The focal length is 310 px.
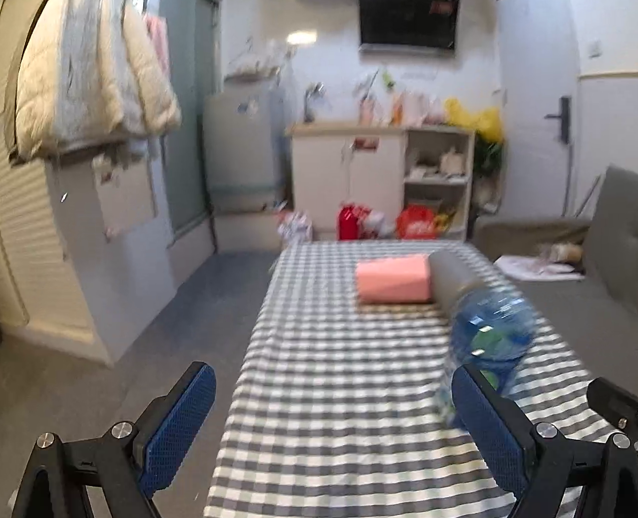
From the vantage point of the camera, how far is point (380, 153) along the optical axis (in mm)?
1855

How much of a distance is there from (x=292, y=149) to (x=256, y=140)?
0.246 meters

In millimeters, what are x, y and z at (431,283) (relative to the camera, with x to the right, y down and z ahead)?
(149, 32, 389)

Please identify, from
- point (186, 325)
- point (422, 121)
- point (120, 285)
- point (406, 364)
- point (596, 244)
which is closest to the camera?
point (406, 364)

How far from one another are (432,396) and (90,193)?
1.237 metres

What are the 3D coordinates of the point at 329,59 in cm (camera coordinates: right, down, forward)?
(5.8, -151.5, 198.0)

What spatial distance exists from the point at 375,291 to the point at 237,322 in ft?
3.370

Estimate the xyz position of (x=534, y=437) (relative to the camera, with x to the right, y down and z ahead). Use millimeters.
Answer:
(57, 47, 57)

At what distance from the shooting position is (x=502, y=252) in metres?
1.029

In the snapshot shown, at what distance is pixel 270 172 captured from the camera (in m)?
1.881

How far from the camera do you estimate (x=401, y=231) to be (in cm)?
188.7

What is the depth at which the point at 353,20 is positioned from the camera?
6.019ft

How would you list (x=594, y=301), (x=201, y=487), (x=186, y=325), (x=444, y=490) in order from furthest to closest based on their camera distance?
(x=186, y=325) → (x=594, y=301) → (x=201, y=487) → (x=444, y=490)

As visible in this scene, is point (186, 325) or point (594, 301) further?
point (186, 325)

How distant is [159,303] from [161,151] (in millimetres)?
810

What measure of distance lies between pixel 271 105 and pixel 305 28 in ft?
2.737

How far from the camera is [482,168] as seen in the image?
1.918 metres

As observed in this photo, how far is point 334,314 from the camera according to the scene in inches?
15.85

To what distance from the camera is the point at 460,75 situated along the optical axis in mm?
1893

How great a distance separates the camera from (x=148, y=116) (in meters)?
0.902

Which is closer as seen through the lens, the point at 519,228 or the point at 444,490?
the point at 444,490

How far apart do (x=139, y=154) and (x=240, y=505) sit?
4.437 feet
